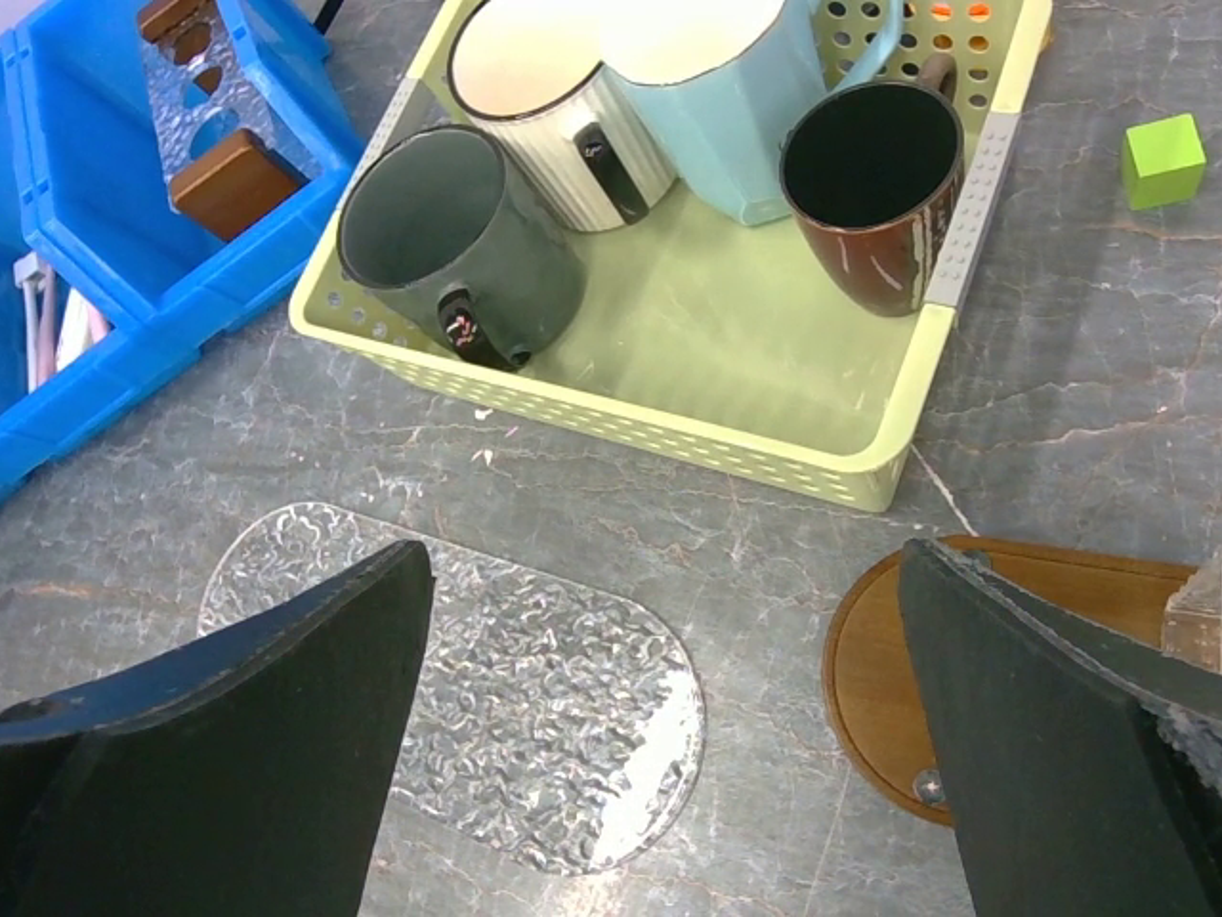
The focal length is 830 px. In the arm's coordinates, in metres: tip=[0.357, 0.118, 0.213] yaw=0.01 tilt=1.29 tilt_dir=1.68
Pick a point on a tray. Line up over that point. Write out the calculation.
Tray: at (718, 363)
Spot straight below the gripper: (823, 677)
Offset right in the image ~ -0.043 m
Offset up in the image ~ 0.149 m
Image right, in the arm's axes = (cos(yaw), sin(yaw)) = (cos(0.01), sin(0.01)) = (1.000, 0.010)
Image up, in the arm's axes = (-sin(yaw), cos(yaw)) = (-0.010, 1.000)
Move = offset right * image right + offset up * image up = -0.043 * (1.000, 0.010) + 0.149 * (-0.010, 1.000) = (-0.044, 0.149) m
Goal = tip + move = (0.357, 0.118) + (-0.044, 0.149) = (0.313, 0.267) m
Length of the move = sqrt((-0.044)**2 + 0.149**2) = 0.155 m
Lined up to begin with (within 0.02 m)? 0.155 >= 0.02, so no
